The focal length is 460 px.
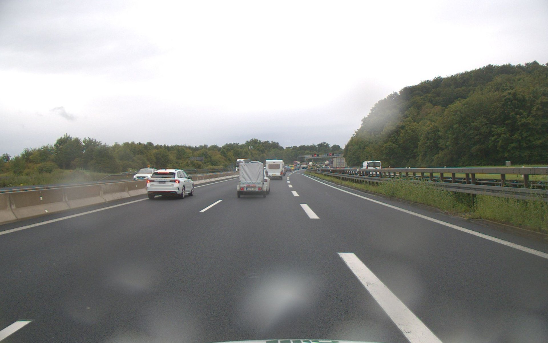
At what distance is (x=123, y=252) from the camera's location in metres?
8.44

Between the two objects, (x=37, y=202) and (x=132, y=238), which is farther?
(x=37, y=202)

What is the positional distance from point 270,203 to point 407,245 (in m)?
11.0

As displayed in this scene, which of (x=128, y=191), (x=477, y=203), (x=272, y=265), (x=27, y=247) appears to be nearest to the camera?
(x=272, y=265)

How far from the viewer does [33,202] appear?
14.6 meters

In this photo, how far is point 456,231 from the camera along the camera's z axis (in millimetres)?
11384

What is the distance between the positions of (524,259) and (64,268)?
7.59 meters

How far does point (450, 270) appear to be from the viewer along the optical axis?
7063 millimetres

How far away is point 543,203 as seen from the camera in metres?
11.6

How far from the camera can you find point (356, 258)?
793 centimetres

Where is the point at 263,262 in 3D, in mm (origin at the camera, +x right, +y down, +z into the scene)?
(-250, 1485, 7697)

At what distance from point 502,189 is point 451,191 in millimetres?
4057

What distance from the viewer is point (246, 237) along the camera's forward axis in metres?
10.3

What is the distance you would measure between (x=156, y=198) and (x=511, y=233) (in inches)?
607

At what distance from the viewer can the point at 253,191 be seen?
24.8m

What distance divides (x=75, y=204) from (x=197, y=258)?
442 inches

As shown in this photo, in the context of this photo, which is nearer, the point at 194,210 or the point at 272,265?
the point at 272,265

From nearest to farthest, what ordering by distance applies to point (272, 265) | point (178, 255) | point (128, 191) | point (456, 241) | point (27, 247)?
point (272, 265) < point (178, 255) < point (27, 247) < point (456, 241) < point (128, 191)

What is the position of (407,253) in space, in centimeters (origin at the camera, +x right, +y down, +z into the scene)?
(240, 150, 856)

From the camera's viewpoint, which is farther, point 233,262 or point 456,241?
point 456,241

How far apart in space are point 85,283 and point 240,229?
574 cm

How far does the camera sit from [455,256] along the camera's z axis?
8.33 meters

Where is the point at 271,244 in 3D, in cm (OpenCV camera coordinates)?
(-14, 148, 951)
